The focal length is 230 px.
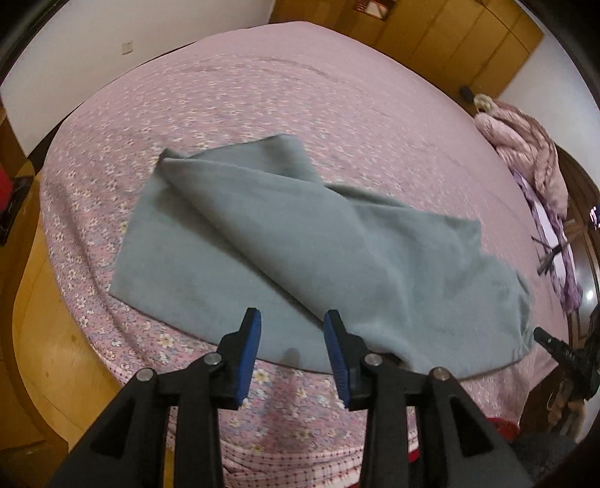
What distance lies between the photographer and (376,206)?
0.20m

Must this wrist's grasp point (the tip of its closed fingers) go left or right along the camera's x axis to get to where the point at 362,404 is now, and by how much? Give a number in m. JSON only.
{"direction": "right", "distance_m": 0.024}

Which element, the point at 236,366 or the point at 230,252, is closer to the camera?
the point at 236,366

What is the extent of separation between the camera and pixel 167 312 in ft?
0.46

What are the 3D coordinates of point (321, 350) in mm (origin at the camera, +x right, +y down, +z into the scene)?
(22, 68, 156)

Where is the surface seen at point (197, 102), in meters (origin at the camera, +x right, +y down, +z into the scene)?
(-0.115, -0.188, 0.221)

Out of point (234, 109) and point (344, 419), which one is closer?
point (344, 419)

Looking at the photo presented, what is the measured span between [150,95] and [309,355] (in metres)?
0.35

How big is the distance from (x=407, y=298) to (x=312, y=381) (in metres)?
0.10

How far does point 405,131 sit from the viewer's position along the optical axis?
1.125 ft

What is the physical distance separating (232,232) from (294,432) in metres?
0.15

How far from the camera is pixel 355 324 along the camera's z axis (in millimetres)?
157

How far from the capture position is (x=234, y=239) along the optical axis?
6.19 inches

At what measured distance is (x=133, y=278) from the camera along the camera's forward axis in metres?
0.14

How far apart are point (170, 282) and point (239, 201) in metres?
0.07

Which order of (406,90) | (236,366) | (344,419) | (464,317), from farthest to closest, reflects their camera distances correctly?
(406,90) → (464,317) → (344,419) → (236,366)

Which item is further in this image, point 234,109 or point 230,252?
point 234,109

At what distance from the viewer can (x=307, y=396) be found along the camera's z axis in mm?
152

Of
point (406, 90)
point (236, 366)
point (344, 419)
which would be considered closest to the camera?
point (236, 366)

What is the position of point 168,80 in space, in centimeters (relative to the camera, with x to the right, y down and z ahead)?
(-18.1, -25.9, 23.0)

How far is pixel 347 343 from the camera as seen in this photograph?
3.50 inches

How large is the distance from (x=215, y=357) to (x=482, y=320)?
0.29m

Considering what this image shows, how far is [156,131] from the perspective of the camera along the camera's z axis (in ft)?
0.62

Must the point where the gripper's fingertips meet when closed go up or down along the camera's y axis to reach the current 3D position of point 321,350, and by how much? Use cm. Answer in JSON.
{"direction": "down", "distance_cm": 3.3}

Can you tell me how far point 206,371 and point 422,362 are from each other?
0.17m

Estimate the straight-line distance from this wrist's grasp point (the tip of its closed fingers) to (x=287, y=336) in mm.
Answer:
30

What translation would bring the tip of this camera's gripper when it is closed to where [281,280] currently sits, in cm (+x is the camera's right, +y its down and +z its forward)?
(-0.6, -1.7, 2.8)
